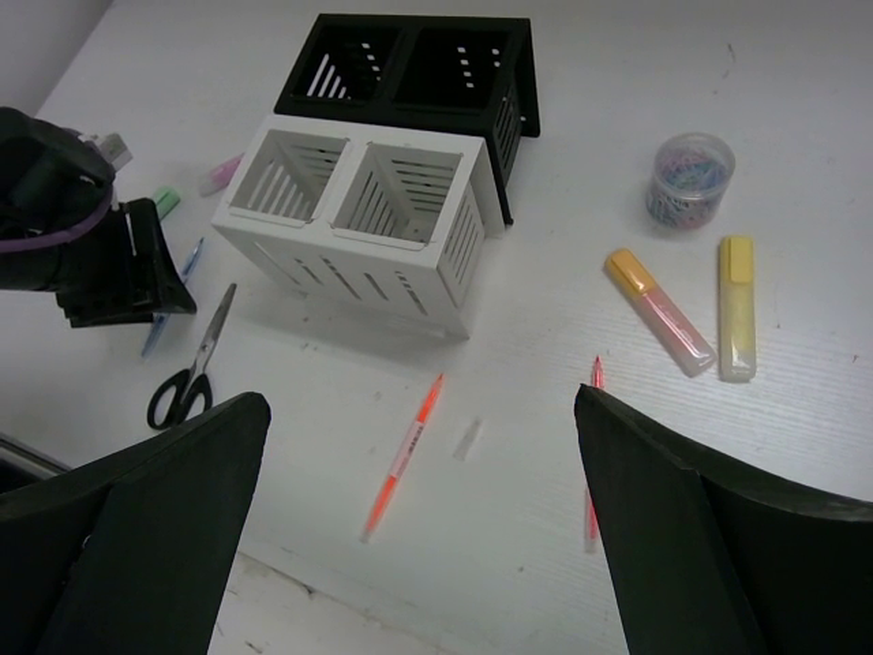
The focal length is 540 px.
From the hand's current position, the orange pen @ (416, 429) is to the left.
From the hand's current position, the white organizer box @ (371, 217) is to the left.
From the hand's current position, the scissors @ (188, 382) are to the left.
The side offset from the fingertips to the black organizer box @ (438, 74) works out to 7 mm to the right.
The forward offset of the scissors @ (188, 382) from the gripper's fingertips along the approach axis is 212 mm.
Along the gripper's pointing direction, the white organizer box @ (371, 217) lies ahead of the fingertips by 263 mm.
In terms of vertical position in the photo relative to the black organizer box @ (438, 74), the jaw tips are further down.
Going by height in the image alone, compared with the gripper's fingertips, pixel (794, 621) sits lower.
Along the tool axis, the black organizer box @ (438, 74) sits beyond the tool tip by 387 mm.
